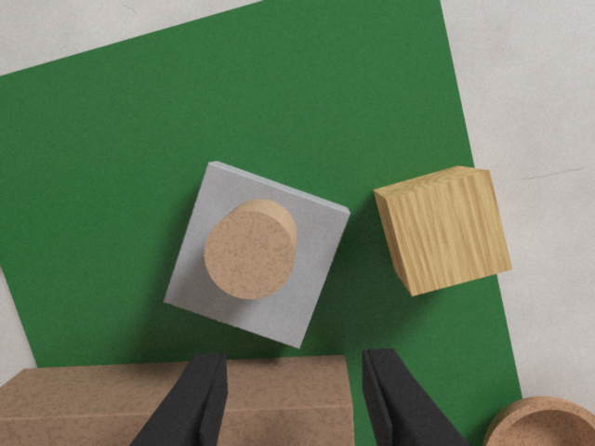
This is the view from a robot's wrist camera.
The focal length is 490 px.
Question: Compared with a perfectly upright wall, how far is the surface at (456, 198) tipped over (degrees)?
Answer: ~90 degrees

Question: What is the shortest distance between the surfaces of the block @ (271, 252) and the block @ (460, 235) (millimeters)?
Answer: ~15 millimetres

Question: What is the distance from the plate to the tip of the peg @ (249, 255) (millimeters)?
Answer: ~42 millimetres

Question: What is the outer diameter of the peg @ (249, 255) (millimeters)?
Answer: ~35 millimetres

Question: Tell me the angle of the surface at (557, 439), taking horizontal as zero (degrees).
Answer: ~0 degrees

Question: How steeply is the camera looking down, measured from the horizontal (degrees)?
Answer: ~81 degrees

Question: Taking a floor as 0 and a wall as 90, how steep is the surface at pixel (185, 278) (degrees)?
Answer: ~0 degrees

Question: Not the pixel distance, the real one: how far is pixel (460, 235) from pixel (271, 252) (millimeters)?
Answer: ~82 millimetres

